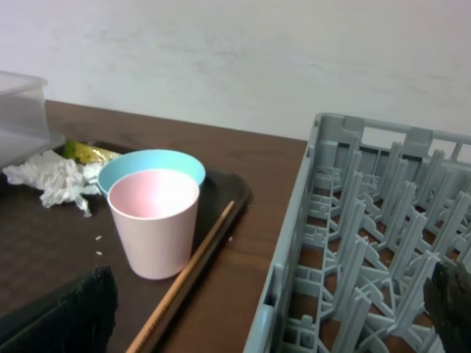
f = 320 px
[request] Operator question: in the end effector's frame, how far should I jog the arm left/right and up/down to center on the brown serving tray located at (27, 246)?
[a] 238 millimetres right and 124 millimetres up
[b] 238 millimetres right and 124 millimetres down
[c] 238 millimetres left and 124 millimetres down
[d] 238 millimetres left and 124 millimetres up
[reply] [c] 238 millimetres left and 124 millimetres down
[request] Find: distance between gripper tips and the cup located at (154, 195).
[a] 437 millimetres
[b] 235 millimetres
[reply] [b] 235 millimetres
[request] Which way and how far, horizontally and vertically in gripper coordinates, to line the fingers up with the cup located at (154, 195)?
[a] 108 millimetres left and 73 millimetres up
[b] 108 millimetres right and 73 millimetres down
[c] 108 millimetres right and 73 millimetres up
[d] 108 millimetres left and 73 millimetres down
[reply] [d] 108 millimetres left and 73 millimetres down
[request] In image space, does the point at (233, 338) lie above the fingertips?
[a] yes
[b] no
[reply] [b] no
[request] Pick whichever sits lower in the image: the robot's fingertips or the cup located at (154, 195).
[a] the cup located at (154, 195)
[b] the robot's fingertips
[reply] [b] the robot's fingertips
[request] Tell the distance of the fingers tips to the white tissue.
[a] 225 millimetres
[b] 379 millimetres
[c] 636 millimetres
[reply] [b] 379 millimetres
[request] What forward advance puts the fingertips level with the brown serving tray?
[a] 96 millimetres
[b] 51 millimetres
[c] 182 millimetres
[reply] [c] 182 millimetres
